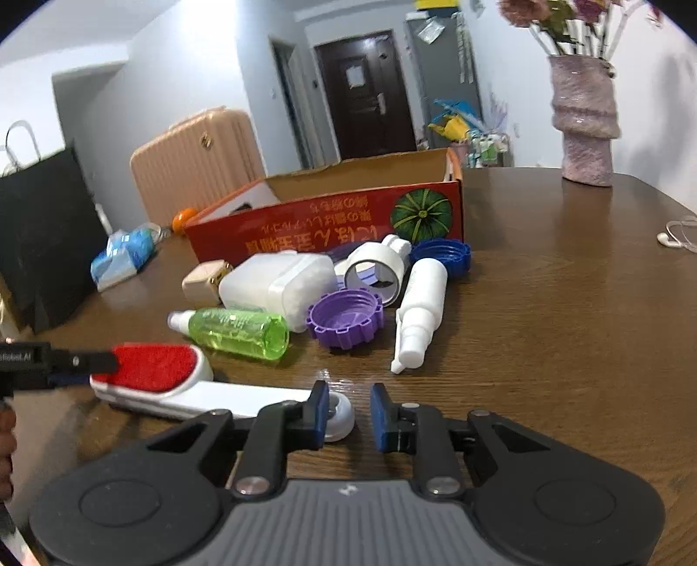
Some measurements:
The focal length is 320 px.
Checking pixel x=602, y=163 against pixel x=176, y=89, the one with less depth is pixel x=602, y=163.
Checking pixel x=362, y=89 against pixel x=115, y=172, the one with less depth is pixel x=115, y=172.
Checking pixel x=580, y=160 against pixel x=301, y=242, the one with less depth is pixel x=301, y=242.
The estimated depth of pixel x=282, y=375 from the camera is 211 mm.
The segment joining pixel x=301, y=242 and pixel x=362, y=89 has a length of 4726 mm.
